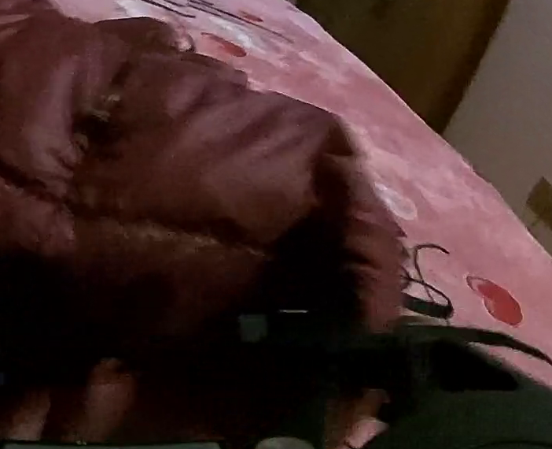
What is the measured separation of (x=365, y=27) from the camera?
2.005 metres

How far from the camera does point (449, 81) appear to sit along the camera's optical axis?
1.854 meters

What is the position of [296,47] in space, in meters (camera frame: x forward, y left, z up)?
(0.856, -0.036, 0.265)

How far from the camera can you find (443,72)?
1.830 m

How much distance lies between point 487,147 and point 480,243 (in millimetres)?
1347

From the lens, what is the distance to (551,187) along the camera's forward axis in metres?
1.509

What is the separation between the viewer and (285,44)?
2.778ft

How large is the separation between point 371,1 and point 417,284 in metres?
1.813

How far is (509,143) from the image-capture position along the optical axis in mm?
1668

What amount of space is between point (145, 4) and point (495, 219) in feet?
1.693

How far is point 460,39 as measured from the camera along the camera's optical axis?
1.778m

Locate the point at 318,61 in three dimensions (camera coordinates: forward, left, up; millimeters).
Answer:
(843, -67, 239)

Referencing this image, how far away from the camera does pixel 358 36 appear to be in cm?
203.8

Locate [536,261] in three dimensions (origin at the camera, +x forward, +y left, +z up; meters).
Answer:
(0.554, -0.269, -0.042)

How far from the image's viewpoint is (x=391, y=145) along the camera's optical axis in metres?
0.646
